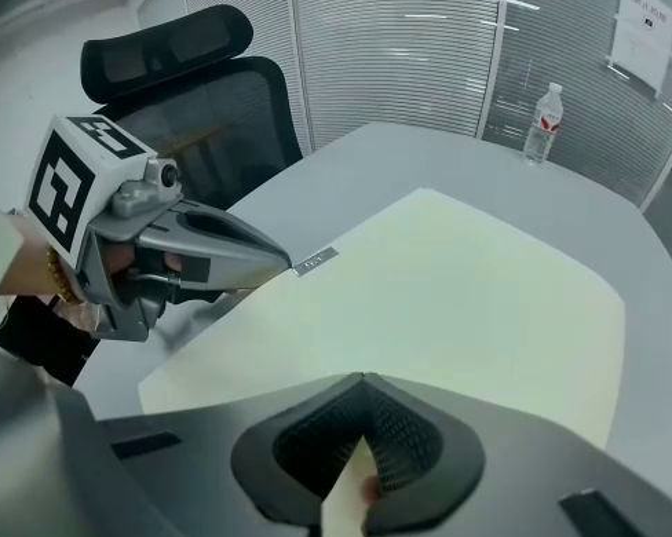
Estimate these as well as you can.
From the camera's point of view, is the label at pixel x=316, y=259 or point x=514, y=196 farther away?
Point x=514, y=196

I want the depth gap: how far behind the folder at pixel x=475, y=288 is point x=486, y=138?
Around 649 millimeters

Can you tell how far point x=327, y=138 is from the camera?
Around 1276 millimeters

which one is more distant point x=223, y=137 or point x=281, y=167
Point x=281, y=167

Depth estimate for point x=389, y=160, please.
Around 402 millimeters

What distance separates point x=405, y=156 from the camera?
Around 412 millimeters

